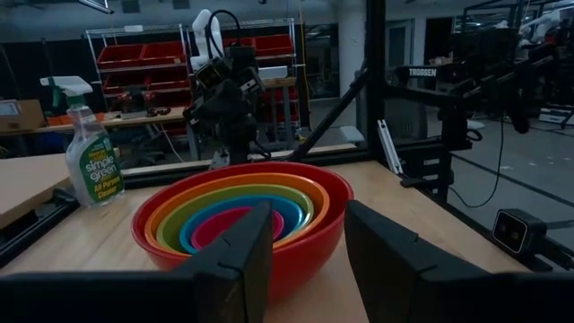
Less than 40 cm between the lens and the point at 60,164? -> No
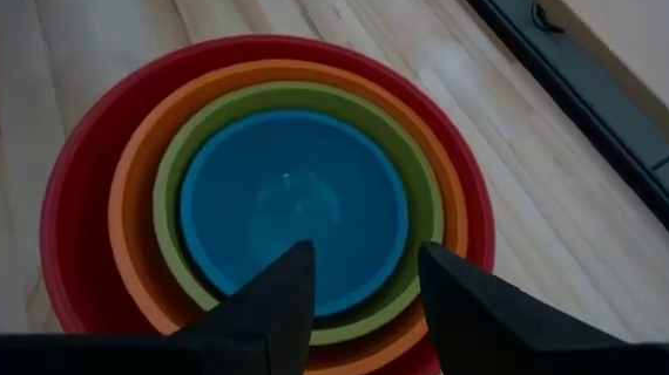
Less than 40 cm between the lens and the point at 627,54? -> No
